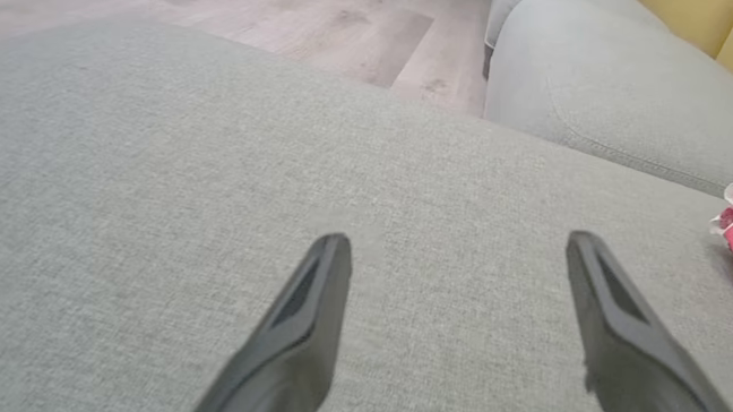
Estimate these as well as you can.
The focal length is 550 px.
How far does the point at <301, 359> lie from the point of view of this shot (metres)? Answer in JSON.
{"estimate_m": 0.079}
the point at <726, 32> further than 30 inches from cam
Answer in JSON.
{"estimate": true}
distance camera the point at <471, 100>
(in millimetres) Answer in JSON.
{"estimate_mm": 1624}
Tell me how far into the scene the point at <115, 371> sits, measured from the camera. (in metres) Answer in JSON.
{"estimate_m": 0.194}
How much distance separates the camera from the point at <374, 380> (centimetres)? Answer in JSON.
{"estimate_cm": 20.6}
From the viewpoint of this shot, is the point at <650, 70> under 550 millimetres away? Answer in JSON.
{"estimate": false}
